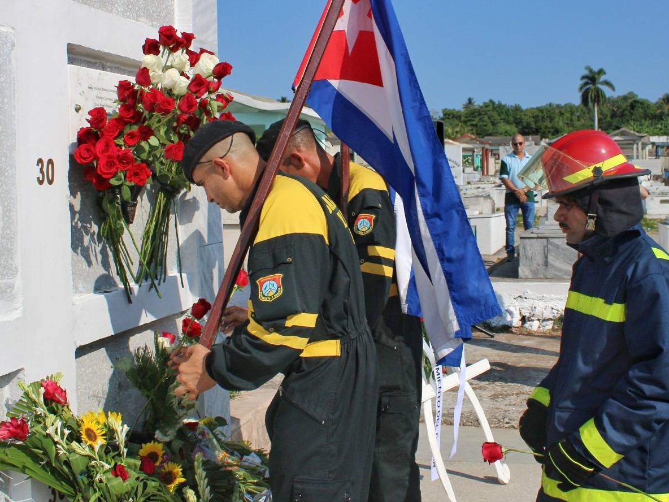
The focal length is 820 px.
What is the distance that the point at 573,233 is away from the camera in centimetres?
269

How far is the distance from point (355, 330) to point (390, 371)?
3.15ft

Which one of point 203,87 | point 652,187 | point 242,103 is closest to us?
point 203,87

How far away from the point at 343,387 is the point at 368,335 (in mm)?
245

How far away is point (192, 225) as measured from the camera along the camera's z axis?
3.95 metres

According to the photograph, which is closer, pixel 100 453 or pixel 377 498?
pixel 100 453

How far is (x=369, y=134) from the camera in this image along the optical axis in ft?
10.8

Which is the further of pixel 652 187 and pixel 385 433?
pixel 652 187

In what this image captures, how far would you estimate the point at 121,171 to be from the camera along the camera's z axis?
2.99 metres

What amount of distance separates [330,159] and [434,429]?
5.77 ft

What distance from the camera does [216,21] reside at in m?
4.11

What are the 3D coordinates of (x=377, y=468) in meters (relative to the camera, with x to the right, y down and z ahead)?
(0.18, 0.93, 3.53)

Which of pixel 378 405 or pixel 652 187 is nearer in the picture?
pixel 378 405

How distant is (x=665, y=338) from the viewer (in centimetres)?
234

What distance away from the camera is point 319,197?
2.71 m

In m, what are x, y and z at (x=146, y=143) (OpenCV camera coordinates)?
(-0.71, -0.41, 3.06)

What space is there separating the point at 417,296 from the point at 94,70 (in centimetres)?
161

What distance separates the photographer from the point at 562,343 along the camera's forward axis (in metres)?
2.77

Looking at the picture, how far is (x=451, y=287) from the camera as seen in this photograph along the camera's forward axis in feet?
10.6

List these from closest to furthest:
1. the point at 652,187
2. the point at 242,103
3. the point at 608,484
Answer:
the point at 608,484 < the point at 242,103 < the point at 652,187

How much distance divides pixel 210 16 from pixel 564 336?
241 cm

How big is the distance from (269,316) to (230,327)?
76cm

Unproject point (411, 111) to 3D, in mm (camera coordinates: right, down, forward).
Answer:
(296, -539, 3140)
